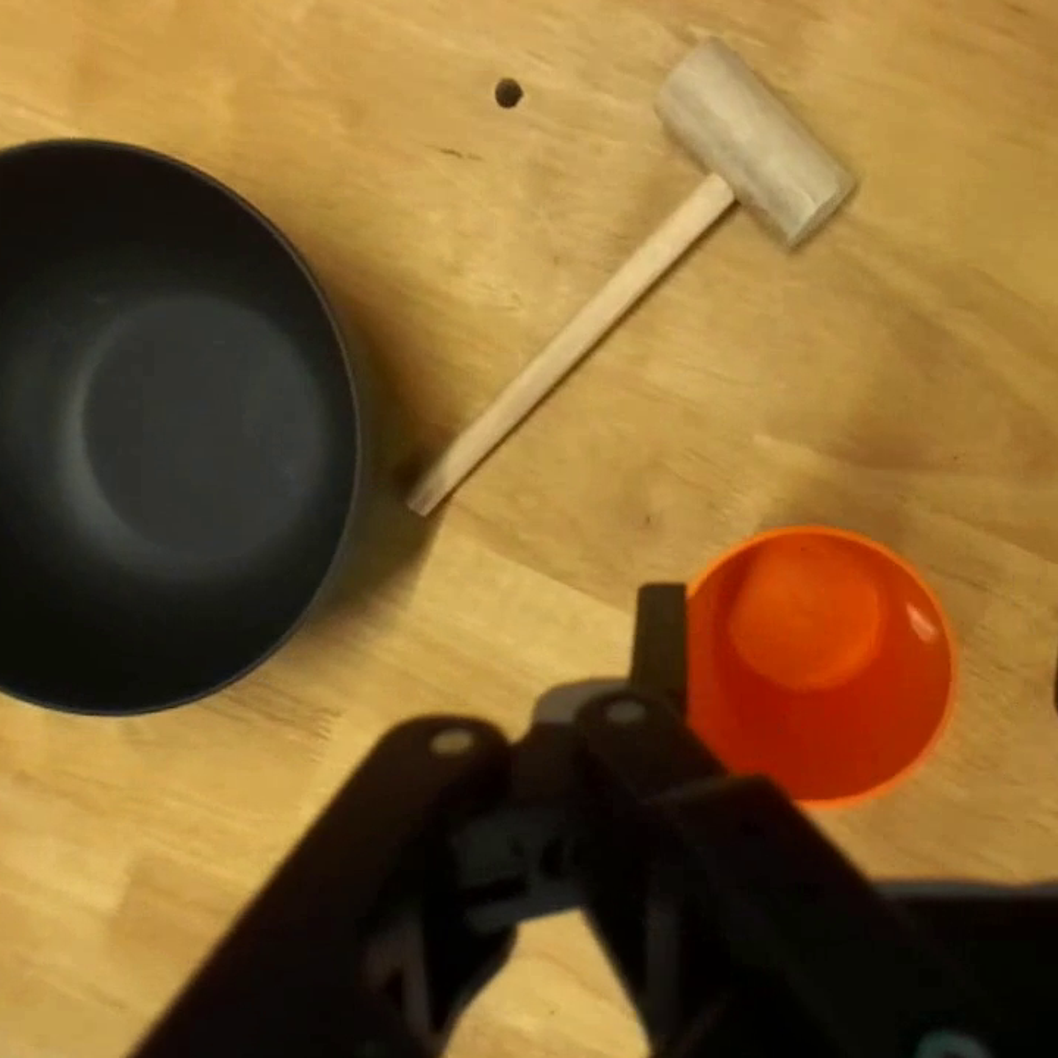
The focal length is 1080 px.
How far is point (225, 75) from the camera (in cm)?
37.1
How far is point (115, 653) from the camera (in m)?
0.362
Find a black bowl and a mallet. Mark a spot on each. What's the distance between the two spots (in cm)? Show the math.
Black bowl: pixel (97, 425), depth: about 38.5 cm
Mallet: pixel (589, 328), depth: about 35.6 cm
Gap in the image plane: about 18.1 cm
Depth gap = 38.5 - 35.6 = 2.9 cm
Total distance = sqrt(gap in the image plane^2 + depth gap^2) = sqrt(18.1^2 + 2.9^2) = 18.3 cm
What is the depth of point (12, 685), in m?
0.336
